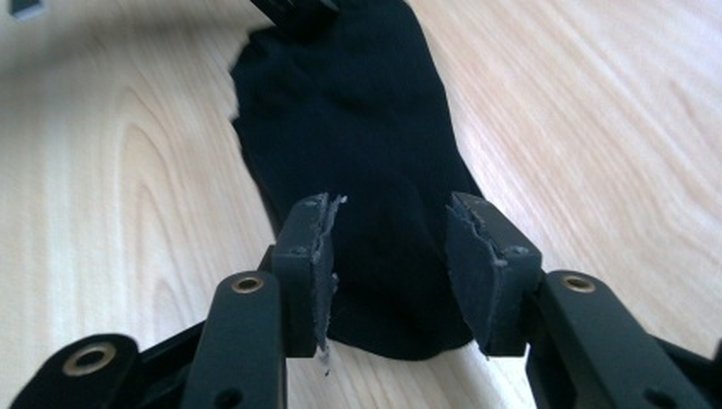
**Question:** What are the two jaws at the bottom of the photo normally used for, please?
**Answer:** They are normally used for gripping and holding objects.

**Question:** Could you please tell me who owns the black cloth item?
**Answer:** Sorry, the photo can't show that.

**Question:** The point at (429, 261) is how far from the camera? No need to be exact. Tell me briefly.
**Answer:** Looks like 113 mm.

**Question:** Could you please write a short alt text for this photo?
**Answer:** A robot gripper with worn pads is open over a piece of black fabric on a light wood-grain surface.

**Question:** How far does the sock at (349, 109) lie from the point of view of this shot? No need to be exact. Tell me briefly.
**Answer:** Maybe 168 mm.

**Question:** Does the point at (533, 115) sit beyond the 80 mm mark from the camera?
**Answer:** Yes

